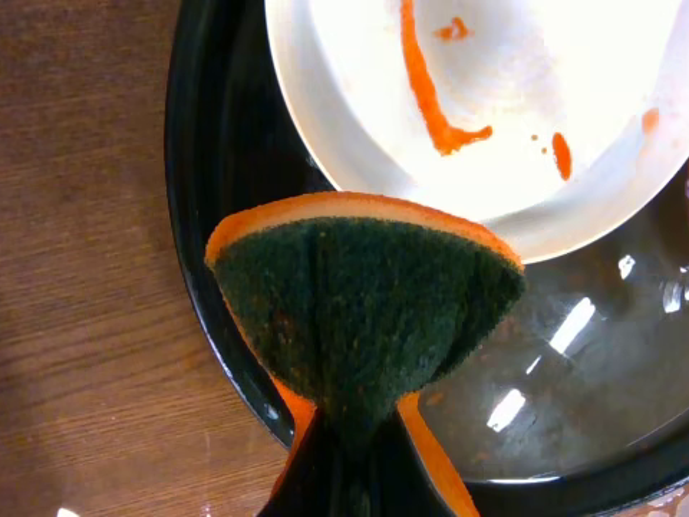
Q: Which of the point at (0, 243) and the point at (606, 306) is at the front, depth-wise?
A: The point at (0, 243).
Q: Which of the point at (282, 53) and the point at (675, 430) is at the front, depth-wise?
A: The point at (282, 53).
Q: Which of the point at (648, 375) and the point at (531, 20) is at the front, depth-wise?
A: The point at (531, 20).
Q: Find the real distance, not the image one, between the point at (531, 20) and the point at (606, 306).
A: About 0.141 m.
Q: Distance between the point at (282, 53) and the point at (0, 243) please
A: About 0.126 m.
